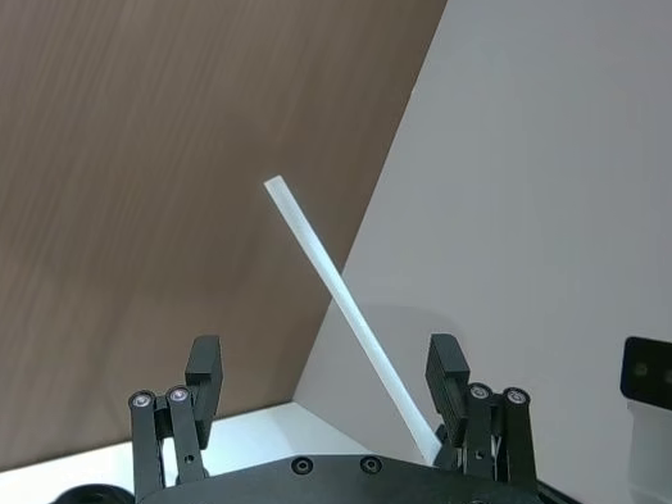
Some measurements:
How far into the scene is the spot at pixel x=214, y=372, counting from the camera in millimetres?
171
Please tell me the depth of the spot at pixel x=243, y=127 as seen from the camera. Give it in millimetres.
581
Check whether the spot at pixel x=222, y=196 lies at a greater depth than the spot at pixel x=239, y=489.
yes
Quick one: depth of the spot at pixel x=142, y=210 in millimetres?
501
